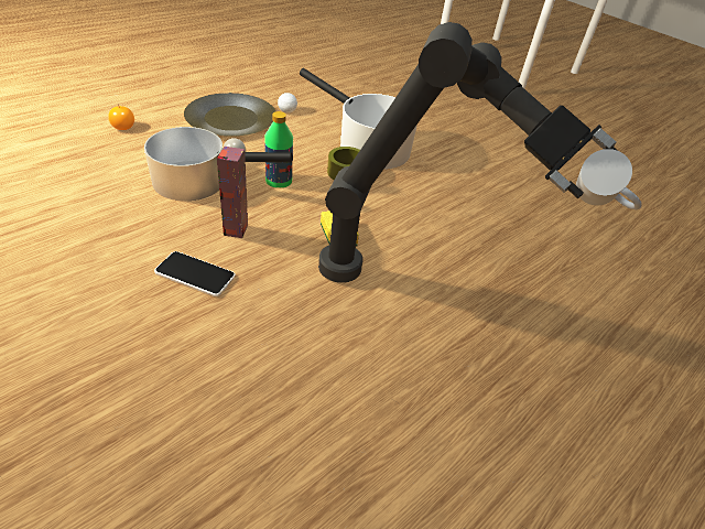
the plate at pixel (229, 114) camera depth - 1482 millimeters
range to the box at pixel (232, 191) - 1020 millimeters
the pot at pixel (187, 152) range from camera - 1271 millimeters
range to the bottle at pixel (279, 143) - 1167 millimeters
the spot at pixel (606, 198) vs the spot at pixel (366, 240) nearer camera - The spot at pixel (606, 198)
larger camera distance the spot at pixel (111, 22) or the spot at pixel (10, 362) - The spot at pixel (111, 22)
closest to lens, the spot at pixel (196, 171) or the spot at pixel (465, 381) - The spot at pixel (465, 381)
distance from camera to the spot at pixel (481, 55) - 794 millimeters
